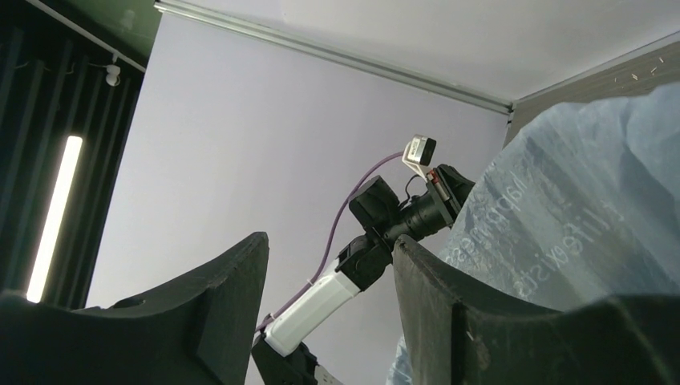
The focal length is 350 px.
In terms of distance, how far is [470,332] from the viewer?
2.49 inches

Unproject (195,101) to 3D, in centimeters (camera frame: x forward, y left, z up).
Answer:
(89.8, 36.5, 24.7)

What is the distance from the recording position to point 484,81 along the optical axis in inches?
32.16

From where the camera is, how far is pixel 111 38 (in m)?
2.104

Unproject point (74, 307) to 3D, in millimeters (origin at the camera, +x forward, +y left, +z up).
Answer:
(2598, 1977, -841)

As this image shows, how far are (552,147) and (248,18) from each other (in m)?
0.864

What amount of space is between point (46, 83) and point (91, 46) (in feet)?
1.122

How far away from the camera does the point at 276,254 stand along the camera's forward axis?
0.928 metres

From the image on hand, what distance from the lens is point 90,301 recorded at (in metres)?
0.920

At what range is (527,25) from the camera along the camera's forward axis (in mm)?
552

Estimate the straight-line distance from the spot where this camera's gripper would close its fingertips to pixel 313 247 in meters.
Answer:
0.792

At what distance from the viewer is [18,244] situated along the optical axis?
78.24 inches

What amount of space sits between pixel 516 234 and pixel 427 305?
5.27 inches

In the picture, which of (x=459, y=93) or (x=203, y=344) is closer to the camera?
(x=203, y=344)

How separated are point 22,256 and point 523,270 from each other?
2.719 metres

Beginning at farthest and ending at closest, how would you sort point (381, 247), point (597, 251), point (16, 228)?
point (16, 228)
point (381, 247)
point (597, 251)

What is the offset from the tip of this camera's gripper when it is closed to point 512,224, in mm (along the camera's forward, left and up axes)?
(51, -106, 2)

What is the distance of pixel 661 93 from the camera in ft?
0.284

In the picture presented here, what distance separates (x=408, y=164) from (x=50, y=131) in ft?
7.685

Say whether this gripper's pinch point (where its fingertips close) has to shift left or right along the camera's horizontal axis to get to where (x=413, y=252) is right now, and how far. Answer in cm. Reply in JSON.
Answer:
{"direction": "right", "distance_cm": 2.9}

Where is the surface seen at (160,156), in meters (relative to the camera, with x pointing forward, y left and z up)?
(0.902, 0.458, 0.106)

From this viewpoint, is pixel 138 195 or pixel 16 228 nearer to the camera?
pixel 138 195

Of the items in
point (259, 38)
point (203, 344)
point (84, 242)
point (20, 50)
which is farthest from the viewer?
point (84, 242)

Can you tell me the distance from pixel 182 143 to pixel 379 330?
72.9cm

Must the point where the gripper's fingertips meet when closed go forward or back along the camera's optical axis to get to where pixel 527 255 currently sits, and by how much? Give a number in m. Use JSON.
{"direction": "forward", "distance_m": 0.048}

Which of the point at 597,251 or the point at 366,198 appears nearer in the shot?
the point at 597,251

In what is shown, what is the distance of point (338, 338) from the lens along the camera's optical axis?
3.115ft
